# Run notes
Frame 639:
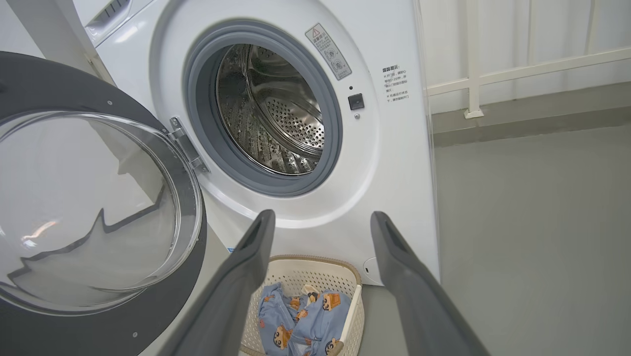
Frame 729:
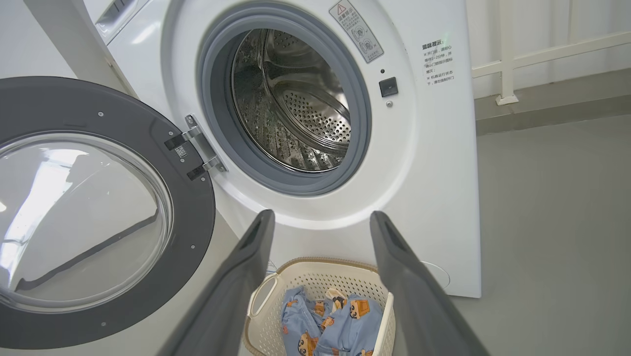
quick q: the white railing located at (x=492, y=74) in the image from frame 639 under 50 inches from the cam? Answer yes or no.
Yes

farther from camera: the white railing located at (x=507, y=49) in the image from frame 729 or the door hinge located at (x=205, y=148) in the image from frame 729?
The white railing

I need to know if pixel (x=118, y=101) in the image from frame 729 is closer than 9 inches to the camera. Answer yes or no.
No

